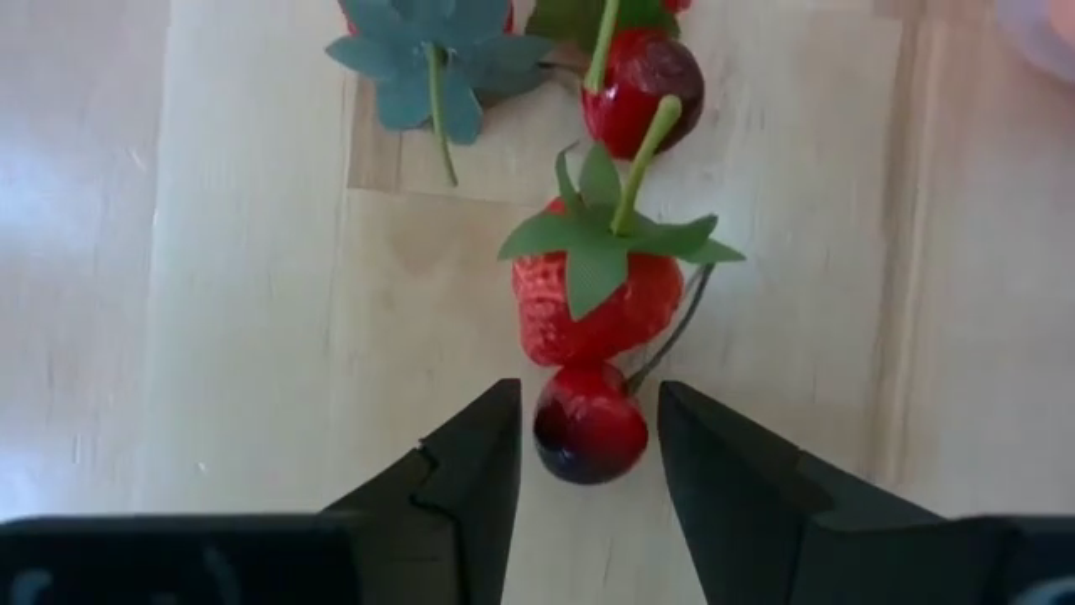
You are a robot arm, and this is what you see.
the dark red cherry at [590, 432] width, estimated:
2.0 centimeters
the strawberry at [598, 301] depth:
9.2 centimeters
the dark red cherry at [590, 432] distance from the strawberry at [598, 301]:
2.4 centimeters
